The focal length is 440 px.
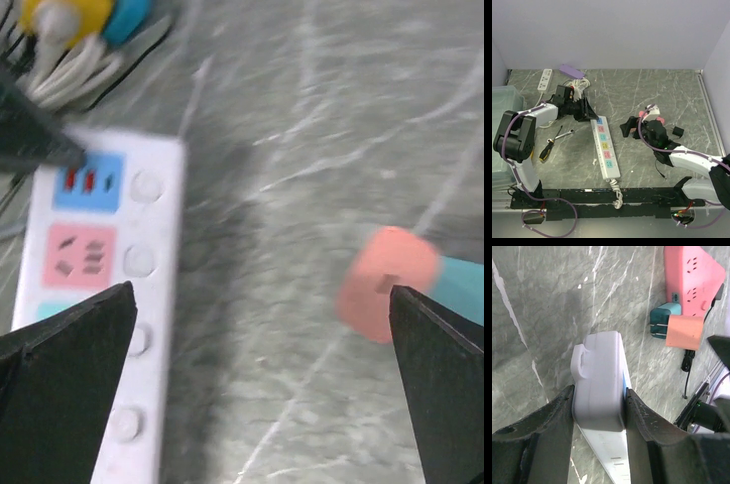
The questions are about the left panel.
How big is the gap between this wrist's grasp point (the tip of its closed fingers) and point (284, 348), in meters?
0.108

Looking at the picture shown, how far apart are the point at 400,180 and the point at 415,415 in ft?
0.508

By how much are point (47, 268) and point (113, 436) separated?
93mm

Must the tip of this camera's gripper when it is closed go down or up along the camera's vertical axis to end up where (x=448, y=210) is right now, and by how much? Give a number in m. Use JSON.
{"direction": "up", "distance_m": 0.035}

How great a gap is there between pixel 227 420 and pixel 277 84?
0.222 m

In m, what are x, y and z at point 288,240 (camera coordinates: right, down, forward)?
(0.029, -0.001, 0.265)

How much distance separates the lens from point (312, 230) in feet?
0.853

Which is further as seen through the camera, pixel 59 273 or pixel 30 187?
pixel 30 187

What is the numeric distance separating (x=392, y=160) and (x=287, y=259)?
85mm

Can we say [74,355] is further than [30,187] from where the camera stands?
No

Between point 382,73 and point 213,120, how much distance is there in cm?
12.4

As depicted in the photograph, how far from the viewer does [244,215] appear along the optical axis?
0.286 metres

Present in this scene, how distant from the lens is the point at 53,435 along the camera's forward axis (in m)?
0.100

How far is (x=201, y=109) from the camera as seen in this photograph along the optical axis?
0.334 m

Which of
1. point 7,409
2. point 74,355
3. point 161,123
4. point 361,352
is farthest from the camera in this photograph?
point 161,123

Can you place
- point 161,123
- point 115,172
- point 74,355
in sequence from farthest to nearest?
point 161,123 → point 115,172 → point 74,355

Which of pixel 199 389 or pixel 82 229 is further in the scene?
pixel 199 389

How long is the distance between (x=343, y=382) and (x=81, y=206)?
0.168 metres

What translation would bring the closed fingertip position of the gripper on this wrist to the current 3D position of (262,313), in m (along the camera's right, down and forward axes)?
(0.005, 0.025, 0.110)

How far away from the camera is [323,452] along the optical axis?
22.0cm

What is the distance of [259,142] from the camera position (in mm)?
298

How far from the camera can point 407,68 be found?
26.0cm

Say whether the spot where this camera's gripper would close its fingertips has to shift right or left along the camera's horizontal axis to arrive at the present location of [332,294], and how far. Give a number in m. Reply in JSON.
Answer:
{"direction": "right", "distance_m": 0.043}

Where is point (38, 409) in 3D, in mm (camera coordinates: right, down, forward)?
(-42, 35, 95)

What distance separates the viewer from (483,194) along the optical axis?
218mm

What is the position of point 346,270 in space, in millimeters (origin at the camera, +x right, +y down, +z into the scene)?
(59, 16, 242)

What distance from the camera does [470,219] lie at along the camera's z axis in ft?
0.714
